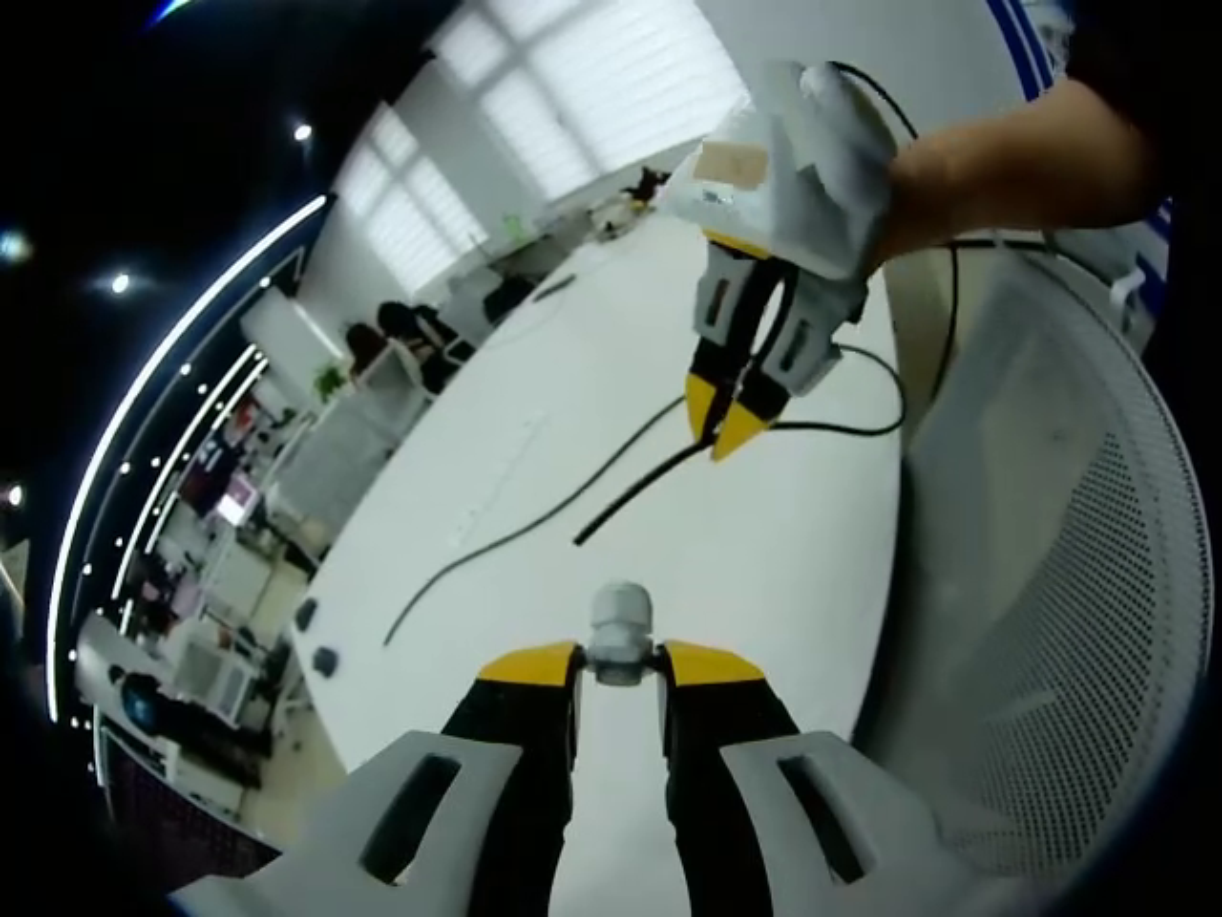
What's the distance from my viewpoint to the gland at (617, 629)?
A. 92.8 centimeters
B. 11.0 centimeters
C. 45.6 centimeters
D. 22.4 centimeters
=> B
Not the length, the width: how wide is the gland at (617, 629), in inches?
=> 0.7 inches.
